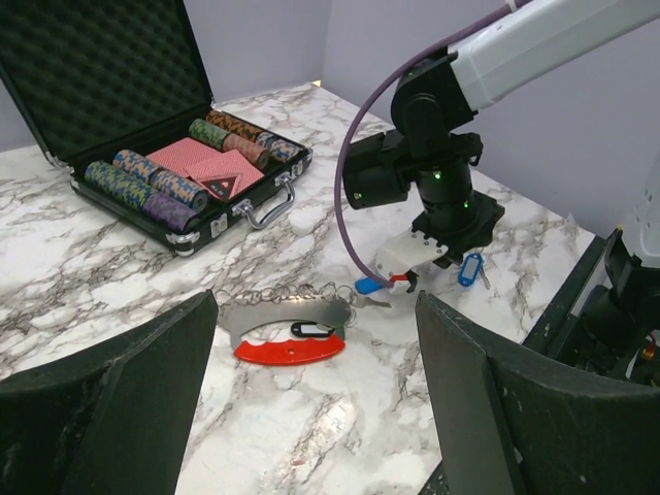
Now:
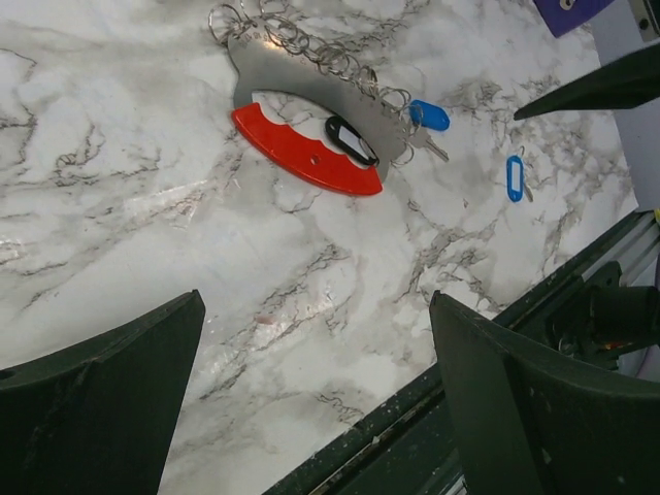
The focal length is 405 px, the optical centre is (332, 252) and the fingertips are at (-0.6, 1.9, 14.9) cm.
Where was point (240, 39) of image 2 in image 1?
[224, 315]
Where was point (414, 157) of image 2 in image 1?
[358, 314]
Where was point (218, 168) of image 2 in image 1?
[235, 386]
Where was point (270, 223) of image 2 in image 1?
[279, 400]
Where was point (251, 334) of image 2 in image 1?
[293, 475]
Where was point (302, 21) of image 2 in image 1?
[255, 285]
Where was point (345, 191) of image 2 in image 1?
[320, 358]
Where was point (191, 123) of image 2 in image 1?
[213, 370]
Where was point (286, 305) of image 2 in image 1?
[310, 446]
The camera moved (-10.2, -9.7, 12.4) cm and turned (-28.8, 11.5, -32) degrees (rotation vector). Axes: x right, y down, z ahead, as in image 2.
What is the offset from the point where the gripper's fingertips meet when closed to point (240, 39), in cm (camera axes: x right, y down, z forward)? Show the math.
Match in image 1: (224, 315)
Lens distortion: small
Without the rotation = (224, 315) rotated by (28.8, -11.5, 32) degrees = (160, 4)
Shift in x = 160 - 240 = -80 px
Pixels from centre = 160 - 332 = -172 px
Depth = (focal length * move right - pixels from centre * move ahead) / shift = (405 * (-10.2) - (-172) * 12.4) / (-80) = (-4131 - (-2132.8)) / (-80) = -1998.2 / (-80) = 25.0 cm
Right of the camera ≈ -5.8 cm
Down from the camera ≈ -13.3 cm
Offset = (right, down, depth) - fingertips = (-5.8, -13.3, 25.0) - (-0.6, 1.9, 14.9) = (-5.2, -15.2, 10.1) cm
Between the fingers? no
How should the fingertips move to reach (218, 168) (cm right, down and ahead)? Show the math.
Match in image 1: (235, 386)
Lens distortion: small
Without the rotation = (235, 386) rotated by (28.8, -11.5, 32) degrees = (142, 87)
Shift in y = 87 - 168 = -81 px
Pixels from centre = 87 - 252 = -165 px
Depth = (focal length * move down - pixels from centre * move ahead) / shift = (405 * (-9.7) - (-165) * 12.4) / (-81) = (-3928.5 - (-2046)) / (-81) = -1882.5 / (-81) = 23.2 cm
Right of the camera = (x - centre x) * depth / focal length = (218 - 332) * 23.2 / 405 = -6.5 cm
Down from the camera = (y - centre y) * depth / focal length = (168 - 252) * 23.2 / 405 = -4.8 cm
Offset = (right, down, depth) - fingertips = (-6.5, -4.8, 23.2) - (-0.6, 1.9, 14.9) = (-5.9, -6.7, 8.3) cm
Between the fingers? no
